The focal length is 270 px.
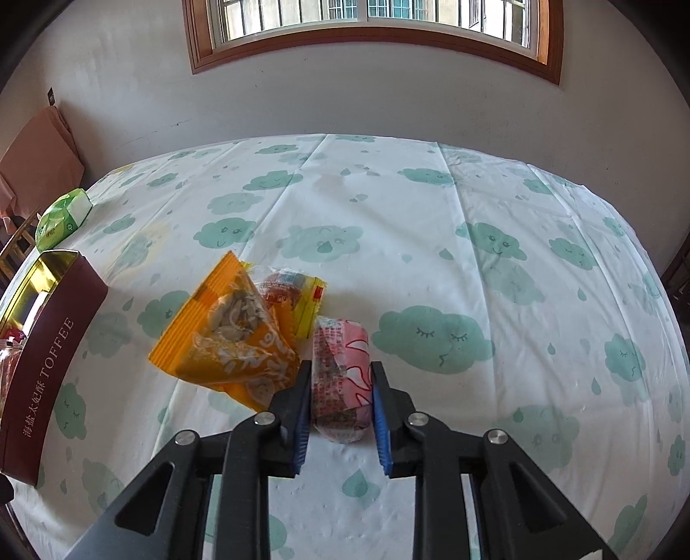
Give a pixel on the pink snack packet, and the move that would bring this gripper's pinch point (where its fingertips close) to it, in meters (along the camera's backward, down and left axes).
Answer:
[342,375], offset (0.027, -0.006, 0.000)

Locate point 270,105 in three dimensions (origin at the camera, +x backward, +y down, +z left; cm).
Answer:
(-87.1, -81.1, 29.3)

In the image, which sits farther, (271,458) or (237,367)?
(237,367)

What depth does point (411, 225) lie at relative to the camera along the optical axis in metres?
0.212

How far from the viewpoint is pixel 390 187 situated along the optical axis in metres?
0.254

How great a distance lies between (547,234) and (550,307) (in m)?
0.108

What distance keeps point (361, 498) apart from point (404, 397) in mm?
56

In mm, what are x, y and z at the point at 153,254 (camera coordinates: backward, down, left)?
(-211, -42, 182)

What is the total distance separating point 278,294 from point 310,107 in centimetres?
105.0

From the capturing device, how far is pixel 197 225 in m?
0.232

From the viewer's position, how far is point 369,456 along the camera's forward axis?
0.354ft

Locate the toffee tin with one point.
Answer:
[46, 357]

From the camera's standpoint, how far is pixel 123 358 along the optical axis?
0.464 feet

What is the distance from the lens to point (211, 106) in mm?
889

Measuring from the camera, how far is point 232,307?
0.118 m

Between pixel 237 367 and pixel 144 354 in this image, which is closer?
pixel 237 367

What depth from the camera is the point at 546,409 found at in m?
0.109

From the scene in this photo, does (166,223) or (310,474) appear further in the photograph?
(166,223)

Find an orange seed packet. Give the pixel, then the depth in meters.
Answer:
(232, 340), 0.110 meters

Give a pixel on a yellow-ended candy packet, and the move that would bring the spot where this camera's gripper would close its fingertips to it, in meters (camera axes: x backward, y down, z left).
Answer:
(292, 297), offset (-0.015, -0.037, 0.027)

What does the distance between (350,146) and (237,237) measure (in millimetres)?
234
